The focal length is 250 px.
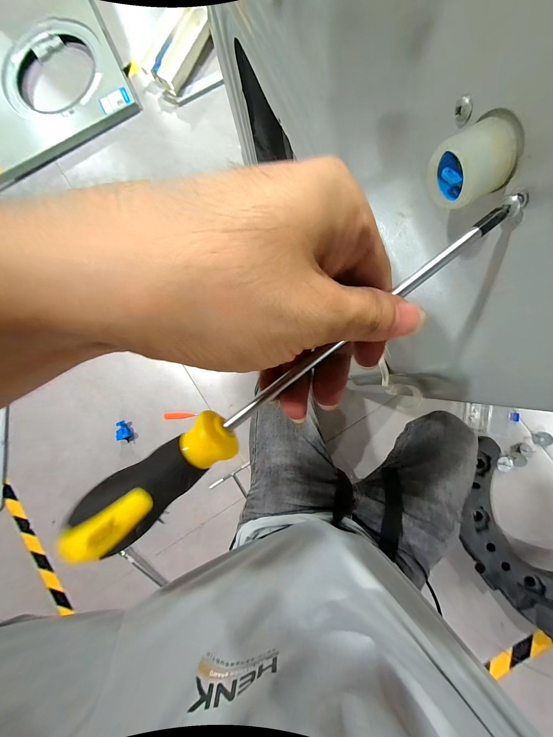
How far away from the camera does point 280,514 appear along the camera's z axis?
1.633 ft

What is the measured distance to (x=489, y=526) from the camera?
2.310 feet

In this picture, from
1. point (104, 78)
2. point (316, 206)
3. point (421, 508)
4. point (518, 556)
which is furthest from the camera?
point (104, 78)

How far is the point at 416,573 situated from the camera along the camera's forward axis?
46.2cm

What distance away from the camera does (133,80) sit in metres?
0.97

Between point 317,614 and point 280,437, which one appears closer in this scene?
point 317,614

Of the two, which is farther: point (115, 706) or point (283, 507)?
point (283, 507)

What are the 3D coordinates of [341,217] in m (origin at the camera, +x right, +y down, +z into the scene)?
(0.018, -0.043, 0.072)

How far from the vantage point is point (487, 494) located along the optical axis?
0.72m

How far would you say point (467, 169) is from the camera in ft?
0.32

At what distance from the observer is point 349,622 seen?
0.22 meters

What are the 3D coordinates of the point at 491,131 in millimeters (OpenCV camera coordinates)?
(79, -87, 94)

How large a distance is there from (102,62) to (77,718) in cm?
159.5

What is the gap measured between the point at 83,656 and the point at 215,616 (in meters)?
0.09

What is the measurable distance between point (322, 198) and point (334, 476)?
1.779ft

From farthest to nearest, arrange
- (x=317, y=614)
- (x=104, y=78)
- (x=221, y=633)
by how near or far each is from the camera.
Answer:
(x=104, y=78) → (x=317, y=614) → (x=221, y=633)

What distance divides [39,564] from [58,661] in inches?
45.24

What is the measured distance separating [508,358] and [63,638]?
0.997 feet

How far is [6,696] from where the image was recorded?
0.12 metres

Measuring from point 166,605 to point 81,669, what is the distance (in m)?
0.07

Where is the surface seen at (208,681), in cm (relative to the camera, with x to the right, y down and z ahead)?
(-4.5, 20.7, 16.8)

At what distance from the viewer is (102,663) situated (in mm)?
152

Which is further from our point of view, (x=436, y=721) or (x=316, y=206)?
(x=436, y=721)
